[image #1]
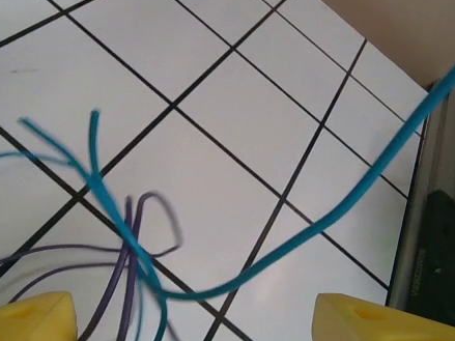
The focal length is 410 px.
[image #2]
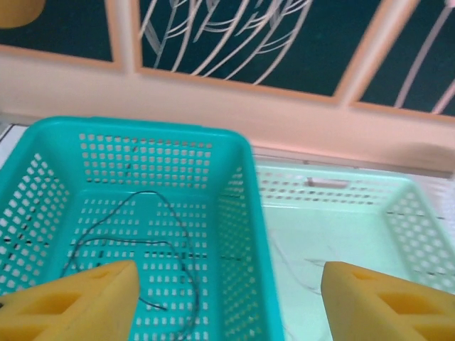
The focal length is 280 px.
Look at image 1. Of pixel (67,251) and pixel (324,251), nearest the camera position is pixel (67,251).
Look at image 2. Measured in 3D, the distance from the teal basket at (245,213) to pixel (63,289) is 9.5 inches.
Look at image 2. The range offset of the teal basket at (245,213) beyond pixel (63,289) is 9.2 inches.
